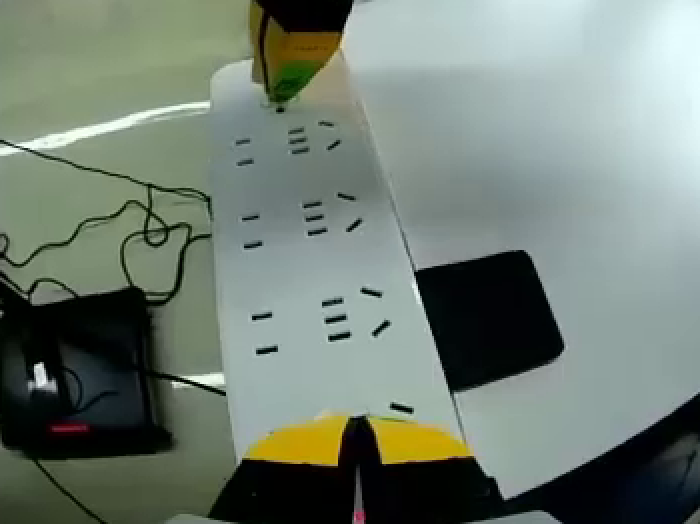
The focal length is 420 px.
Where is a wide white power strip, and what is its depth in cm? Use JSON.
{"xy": [325, 325], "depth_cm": 14.1}
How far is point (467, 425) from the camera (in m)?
0.137
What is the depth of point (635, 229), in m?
0.189
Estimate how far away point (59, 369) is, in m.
0.720
